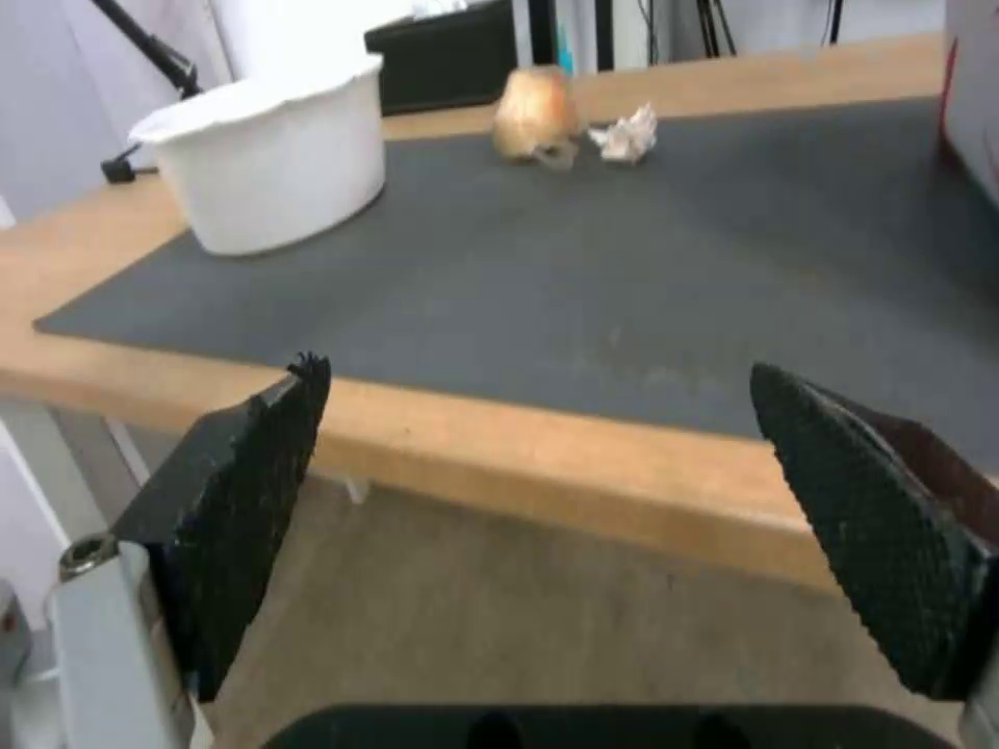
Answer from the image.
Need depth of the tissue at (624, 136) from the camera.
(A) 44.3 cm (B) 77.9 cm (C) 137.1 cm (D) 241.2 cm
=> (A) 44.3 cm
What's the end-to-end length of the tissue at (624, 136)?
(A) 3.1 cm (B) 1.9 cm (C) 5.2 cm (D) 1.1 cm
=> (C) 5.2 cm
